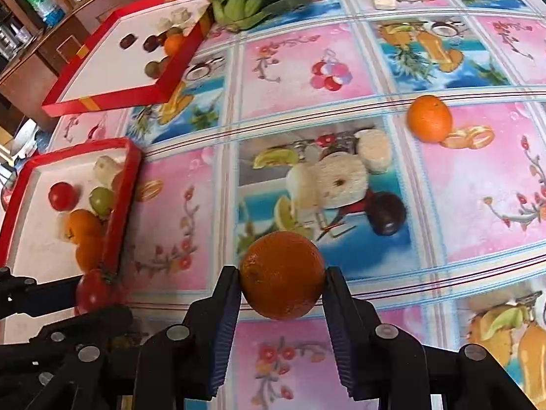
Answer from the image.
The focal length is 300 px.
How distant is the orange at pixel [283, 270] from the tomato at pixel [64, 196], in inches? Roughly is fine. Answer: 11 in.
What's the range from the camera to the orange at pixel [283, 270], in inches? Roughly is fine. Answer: 4 in.
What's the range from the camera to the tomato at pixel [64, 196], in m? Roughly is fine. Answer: 0.26 m.
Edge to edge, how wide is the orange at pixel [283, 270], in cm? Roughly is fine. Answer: 3 cm.
